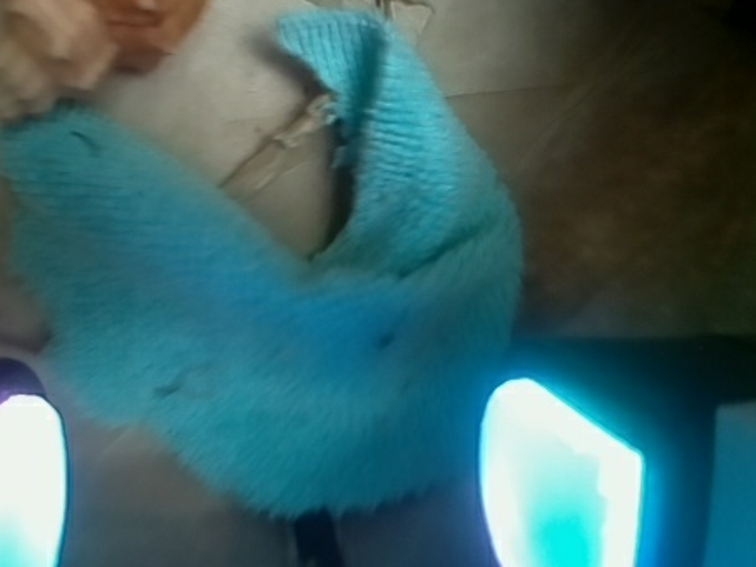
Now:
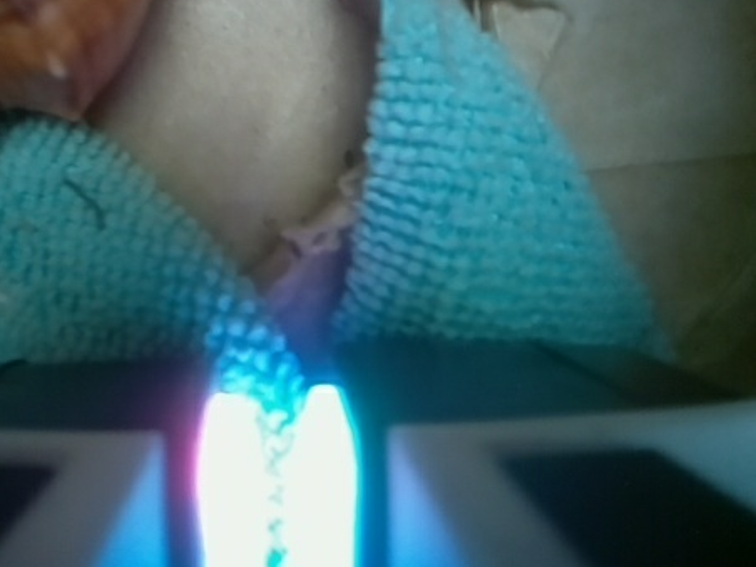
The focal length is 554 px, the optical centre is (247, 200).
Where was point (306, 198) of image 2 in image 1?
[281, 115]
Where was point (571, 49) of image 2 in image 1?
[433, 27]
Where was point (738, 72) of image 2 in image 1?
[528, 40]
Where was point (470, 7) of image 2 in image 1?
[378, 1]
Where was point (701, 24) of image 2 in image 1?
[508, 12]
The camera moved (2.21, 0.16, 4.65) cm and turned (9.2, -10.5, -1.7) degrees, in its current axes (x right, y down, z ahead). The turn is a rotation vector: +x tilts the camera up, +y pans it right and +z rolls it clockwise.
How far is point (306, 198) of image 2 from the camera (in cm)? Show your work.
Same point in image 1: (281, 115)
Lens distortion: small
With the camera's turn undone = (281, 115) rotated by (-9.2, 10.5, 1.7) degrees = (386, 206)
Shift in x = 386 − 306 = 80 px
Pixels from centre = 386 − 247 = 139 px
Depth = (focal length × move right − pixels from centre × move ahead) / shift = (554 × 2.21 − 139 × 4.65) / 80 = (1224.34 − 646.35) / 80 = 577.99 / 80 = 7.2 cm
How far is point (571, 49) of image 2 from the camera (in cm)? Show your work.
Same point in image 1: (433, 27)
Lens distortion: too large to triangulate
Depth ≈ 6.7 cm
